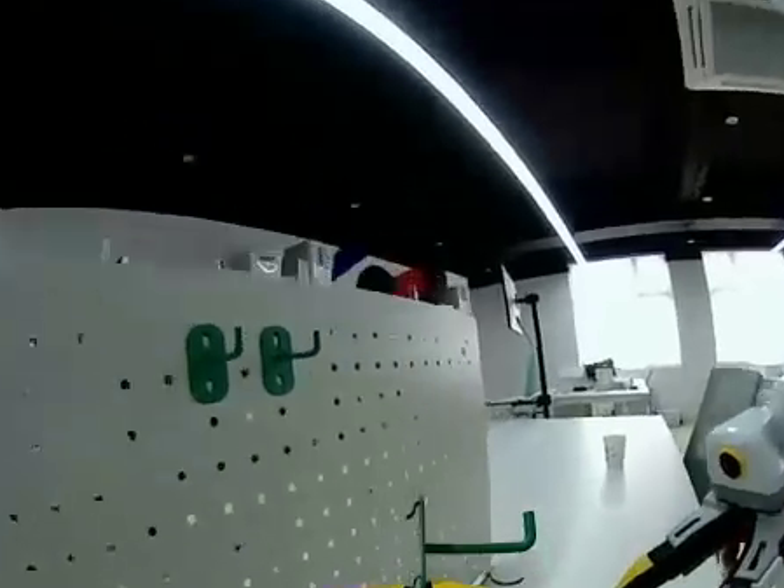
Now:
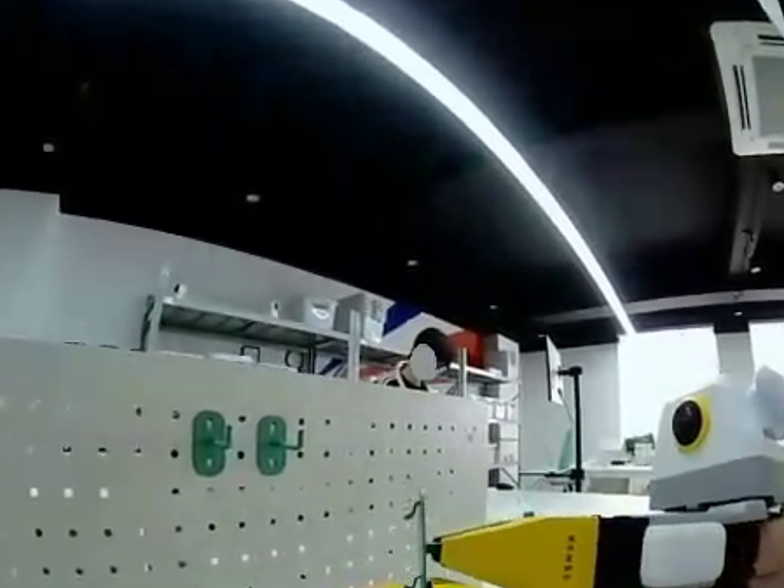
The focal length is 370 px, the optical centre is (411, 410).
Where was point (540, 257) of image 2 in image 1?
[486, 192]
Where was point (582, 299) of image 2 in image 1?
[530, 231]
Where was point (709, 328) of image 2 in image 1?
[660, 256]
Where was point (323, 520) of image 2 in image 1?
[339, 444]
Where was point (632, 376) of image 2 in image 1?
[586, 304]
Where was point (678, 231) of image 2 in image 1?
[627, 163]
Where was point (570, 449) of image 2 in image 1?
[534, 375]
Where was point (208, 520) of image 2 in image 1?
[216, 458]
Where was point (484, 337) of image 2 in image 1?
[432, 275]
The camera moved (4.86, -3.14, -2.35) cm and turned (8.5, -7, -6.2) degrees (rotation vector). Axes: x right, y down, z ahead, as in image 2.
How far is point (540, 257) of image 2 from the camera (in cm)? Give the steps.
Same point in image 1: (486, 192)
Lens distortion: too large to triangulate
Depth ≈ 352.1 cm
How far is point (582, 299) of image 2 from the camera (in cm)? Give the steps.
Same point in image 1: (530, 231)
Lens distortion: too large to triangulate
Depth ≈ 448.3 cm
